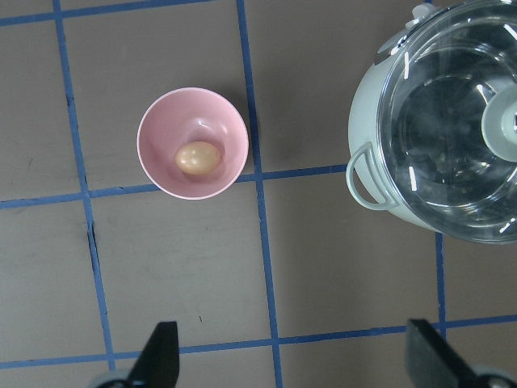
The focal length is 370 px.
What's the actual width across the egg? I need it in cm.
It measures about 5.9 cm.
From the camera's point of view, which is nearer: the pot or the egg?
The pot is the nearer one.
Compute the norm of the vector from the egg at [198, 158] to the pot at [365, 137]. I need it in cm.
About 20.5 cm.
